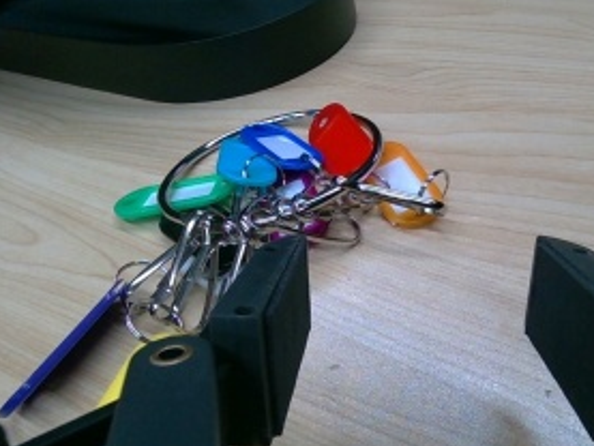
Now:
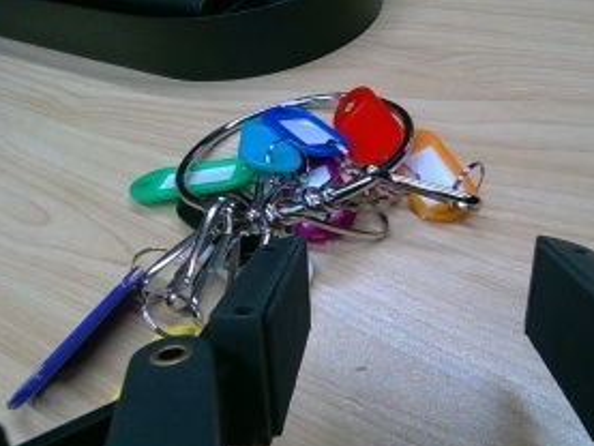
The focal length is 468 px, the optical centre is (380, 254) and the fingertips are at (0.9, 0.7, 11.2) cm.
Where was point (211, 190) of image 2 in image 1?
[191, 205]
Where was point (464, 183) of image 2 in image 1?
[429, 189]
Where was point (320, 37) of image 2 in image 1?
[297, 57]
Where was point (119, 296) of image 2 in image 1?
[103, 308]
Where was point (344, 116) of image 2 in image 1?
[318, 132]
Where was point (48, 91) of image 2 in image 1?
[35, 117]
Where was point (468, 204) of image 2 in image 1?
[434, 209]
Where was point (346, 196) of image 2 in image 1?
[318, 205]
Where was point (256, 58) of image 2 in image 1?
[236, 80]
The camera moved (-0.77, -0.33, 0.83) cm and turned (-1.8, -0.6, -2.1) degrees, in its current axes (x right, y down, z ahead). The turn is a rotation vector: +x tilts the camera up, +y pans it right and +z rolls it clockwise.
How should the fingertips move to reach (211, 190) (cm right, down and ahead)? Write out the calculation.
Match in image 1: (191, 205)
Lens distortion: small
Corrected for the turn = (191, 205) rotated by (1.8, 0.6, 2.1) degrees = (198, 184)
Shift in x = 198 − 211 = -13 px
Pixels from centre = 198 − 380 = -182 px
Depth = (focal length × move right − pixels from centre × move ahead) / shift = (468 × (-0.77) − (-182) × 0.83) / (-13) = (-360.36 − (-151.06)) / (-13) = -209.3 / (-13) = 16.1 cm
Right of the camera = (x − centre x) × depth / focal length = (211 − 380) × 16.1 / 468 = -5.8 cm
Down from the camera = (y − centre y) × depth / focal length = (190 − 254) × 16.1 / 468 = -2.2 cm
Offset = (right, down, depth) − fingertips = (-5.8, -2.2, 16.1) − (0.9, 0.7, 11.2) = (-6.7, -2.9, 4.9) cm
If I closed now, would that point be between the fingertips? no
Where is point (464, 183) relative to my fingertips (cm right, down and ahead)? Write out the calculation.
Match in image 1: (429, 189)
Lens distortion: small
Corrected for the turn = (429, 189) rotated by (1.8, 0.6, 2.1) degrees = (437, 176)
Shift in x = 437 − 464 = -27 px
Pixels from centre = 437 − 380 = 57 px
Depth = (focal length × move right − pixels from centre × move ahead) / shift = (468 × (-0.77) − 57 × 0.83) / (-27) = (-360.36 − 47.31) / (-27) = -407.67 / (-27) = 15.1 cm
Right of the camera = (x − centre x) × depth / focal length = (464 − 380) × 15.1 / 468 = 2.7 cm
Down from the camera = (y − centre y) × depth / focal length = (183 − 254) × 15.1 / 468 = -2.3 cm
Offset = (right, down, depth) − fingertips = (2.7, -2.3, 15.1) − (0.9, 0.7, 11.2) = (1.8, -3.0, 3.9) cm
If I closed now, would that point be between the fingertips? no
